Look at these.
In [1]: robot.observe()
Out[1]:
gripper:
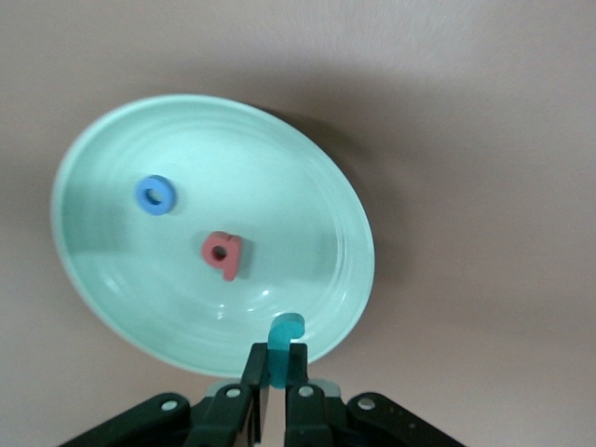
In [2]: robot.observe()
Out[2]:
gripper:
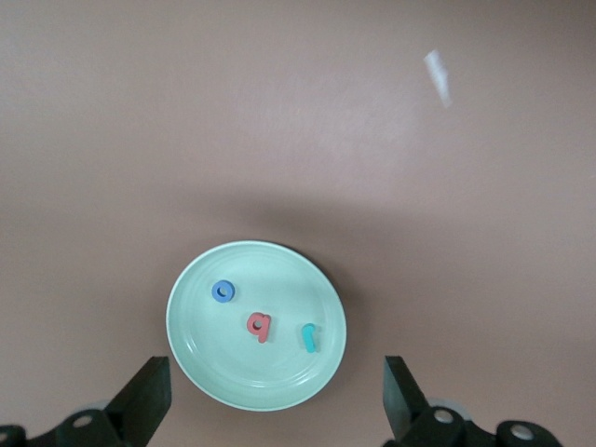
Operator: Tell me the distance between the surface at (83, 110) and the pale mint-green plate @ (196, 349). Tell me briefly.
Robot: Approximately 29.7 cm.
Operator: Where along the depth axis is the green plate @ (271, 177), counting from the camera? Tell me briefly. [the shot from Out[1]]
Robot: It's roughly 21.5 cm from the lens.
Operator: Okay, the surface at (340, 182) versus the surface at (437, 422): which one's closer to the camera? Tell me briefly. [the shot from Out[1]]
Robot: The surface at (340, 182) sits closer.
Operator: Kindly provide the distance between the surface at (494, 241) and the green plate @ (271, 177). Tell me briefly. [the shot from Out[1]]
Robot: My estimate is 14.4 cm.
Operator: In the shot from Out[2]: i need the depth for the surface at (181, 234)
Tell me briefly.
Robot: Close to 40.9 cm.
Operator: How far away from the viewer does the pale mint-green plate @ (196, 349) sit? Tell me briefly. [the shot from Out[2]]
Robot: 41.9 cm or so.
